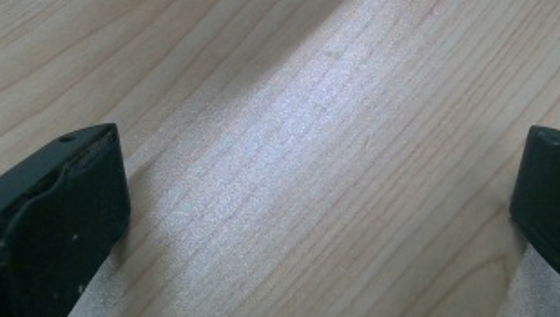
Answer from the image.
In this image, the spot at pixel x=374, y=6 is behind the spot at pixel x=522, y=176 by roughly 4 cm.
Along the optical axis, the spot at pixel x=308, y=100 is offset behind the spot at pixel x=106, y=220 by 3 cm.
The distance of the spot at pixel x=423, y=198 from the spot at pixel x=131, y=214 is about 7 cm.
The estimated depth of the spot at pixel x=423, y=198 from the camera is 10 cm.
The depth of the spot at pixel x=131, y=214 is 10 cm.
